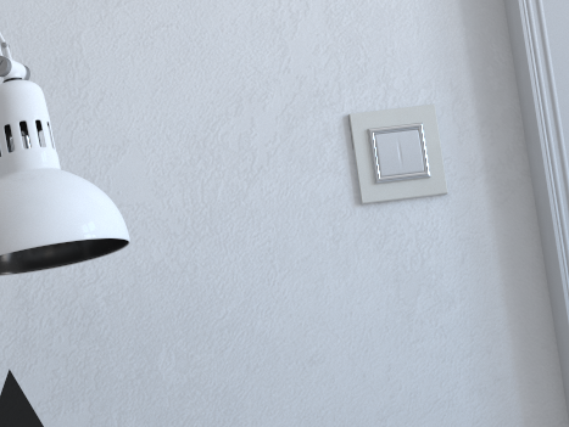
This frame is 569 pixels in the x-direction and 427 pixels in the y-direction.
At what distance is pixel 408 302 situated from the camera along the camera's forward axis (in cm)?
153

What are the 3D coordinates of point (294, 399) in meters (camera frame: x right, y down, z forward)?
(0.01, 0.26, 1.48)

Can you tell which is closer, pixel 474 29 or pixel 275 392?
pixel 275 392

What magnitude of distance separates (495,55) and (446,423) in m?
0.53

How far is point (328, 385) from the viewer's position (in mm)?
1493

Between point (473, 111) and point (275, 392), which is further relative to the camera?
point (473, 111)

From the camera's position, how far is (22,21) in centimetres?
151

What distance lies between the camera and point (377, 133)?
1.55 meters

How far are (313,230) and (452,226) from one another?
0.19 meters

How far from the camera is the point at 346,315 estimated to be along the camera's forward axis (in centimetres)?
151

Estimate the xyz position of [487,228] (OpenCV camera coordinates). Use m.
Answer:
(0.28, 0.02, 1.56)

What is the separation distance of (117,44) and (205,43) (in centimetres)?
12

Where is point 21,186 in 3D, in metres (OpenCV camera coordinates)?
(-0.29, -0.03, 1.17)

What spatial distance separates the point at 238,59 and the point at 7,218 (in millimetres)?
514

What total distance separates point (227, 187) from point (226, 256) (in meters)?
0.10

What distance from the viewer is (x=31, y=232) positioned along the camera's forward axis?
1.14 metres

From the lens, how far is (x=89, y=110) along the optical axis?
4.93ft

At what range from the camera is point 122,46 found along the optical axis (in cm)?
152

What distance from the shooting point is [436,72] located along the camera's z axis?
62.3 inches

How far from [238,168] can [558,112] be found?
0.44 metres
